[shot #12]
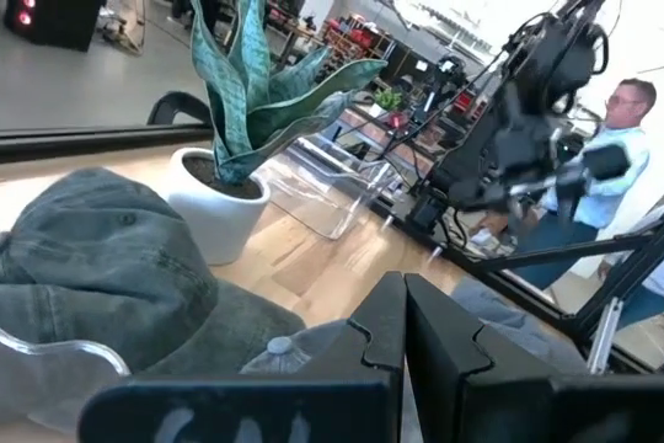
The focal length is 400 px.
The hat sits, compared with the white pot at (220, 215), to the left in the photo.
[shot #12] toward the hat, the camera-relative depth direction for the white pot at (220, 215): closer
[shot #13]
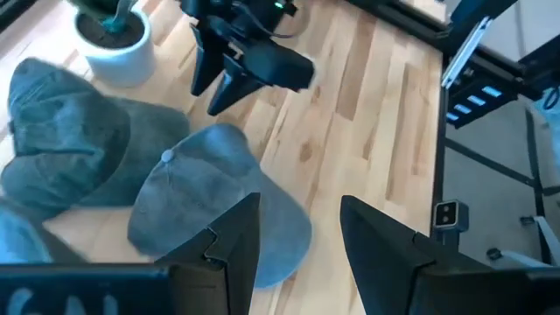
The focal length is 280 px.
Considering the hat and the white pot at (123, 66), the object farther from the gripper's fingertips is the white pot.
